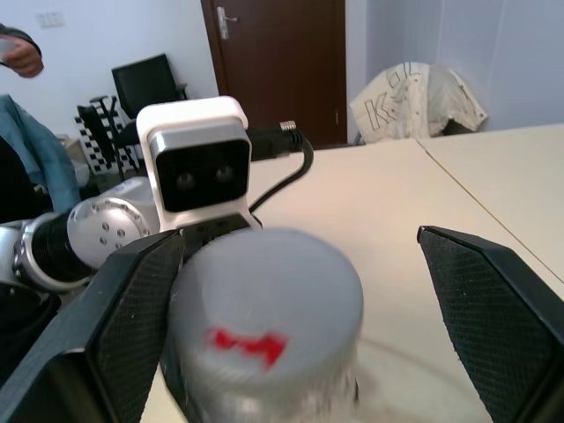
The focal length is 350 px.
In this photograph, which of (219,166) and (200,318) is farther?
(219,166)

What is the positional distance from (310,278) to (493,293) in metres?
0.040

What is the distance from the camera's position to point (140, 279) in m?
0.070

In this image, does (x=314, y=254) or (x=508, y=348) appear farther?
(x=314, y=254)

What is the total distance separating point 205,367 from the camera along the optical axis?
0.073 meters

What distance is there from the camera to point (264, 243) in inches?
3.98

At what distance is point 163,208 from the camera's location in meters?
0.166

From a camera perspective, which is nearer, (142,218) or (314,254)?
(314,254)

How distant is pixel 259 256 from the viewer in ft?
0.314

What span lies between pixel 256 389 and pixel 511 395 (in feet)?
0.158

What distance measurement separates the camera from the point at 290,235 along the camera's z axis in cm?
10.5

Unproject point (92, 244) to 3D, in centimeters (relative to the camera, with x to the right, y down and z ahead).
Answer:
(-13.9, 2.6, 25.7)

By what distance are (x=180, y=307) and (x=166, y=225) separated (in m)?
0.100

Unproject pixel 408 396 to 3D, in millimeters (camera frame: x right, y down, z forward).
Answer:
(100, 146, 269)

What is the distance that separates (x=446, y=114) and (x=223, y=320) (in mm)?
1158

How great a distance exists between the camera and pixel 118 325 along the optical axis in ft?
0.200

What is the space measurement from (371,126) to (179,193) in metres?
1.262

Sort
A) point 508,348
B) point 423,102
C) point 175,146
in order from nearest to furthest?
point 508,348
point 175,146
point 423,102

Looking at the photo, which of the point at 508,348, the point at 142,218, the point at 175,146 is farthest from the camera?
the point at 142,218

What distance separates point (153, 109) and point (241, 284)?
0.101 m

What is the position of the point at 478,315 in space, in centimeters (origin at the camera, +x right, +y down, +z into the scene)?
(4.2, 2.2, 7.3)

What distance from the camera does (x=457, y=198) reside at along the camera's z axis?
505mm

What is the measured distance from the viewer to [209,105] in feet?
0.516
